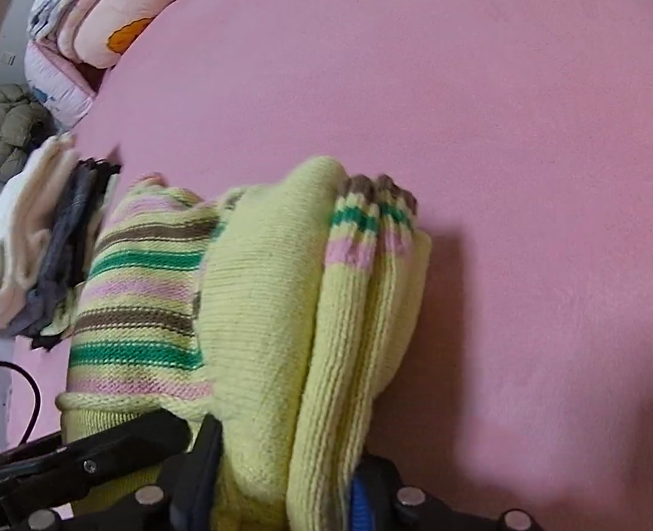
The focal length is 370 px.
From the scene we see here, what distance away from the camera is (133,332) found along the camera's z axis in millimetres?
128

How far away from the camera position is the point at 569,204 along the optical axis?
0.383ft

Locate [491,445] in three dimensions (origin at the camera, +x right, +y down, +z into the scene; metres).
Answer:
(0.058, 0.058, 0.105)

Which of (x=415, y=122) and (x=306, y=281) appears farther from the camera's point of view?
(x=415, y=122)

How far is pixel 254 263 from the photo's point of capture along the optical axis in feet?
0.350

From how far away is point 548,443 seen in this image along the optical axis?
0.309 feet

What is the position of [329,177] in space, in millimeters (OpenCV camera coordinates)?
(2, -29, 119)

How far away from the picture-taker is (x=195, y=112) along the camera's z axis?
1.155 feet

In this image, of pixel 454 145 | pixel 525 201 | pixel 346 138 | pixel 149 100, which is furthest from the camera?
pixel 149 100

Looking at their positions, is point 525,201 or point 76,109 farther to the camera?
point 76,109

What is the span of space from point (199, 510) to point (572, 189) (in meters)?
0.159

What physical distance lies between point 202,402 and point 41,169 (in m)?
0.478

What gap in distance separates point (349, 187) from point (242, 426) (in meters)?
0.078

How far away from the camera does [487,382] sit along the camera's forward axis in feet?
0.376

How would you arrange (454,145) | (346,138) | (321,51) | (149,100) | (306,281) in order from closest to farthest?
(306,281)
(454,145)
(346,138)
(321,51)
(149,100)

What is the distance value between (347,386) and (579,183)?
0.117 meters

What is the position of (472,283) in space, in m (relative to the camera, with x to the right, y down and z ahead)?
(0.055, 0.005, 0.131)

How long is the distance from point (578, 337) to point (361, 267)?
78mm

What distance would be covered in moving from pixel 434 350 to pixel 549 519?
77mm

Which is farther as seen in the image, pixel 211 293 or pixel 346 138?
pixel 346 138

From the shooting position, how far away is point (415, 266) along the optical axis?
114 millimetres

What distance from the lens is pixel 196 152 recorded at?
1.031 feet

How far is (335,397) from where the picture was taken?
8.8 centimetres
